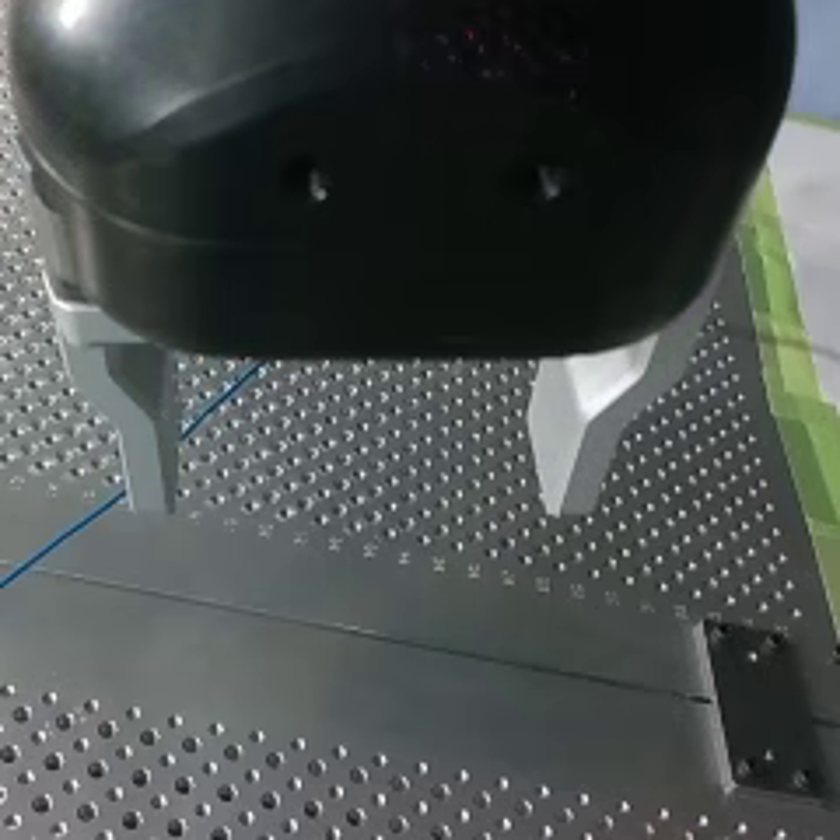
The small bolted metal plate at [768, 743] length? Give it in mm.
Approx. 94 mm
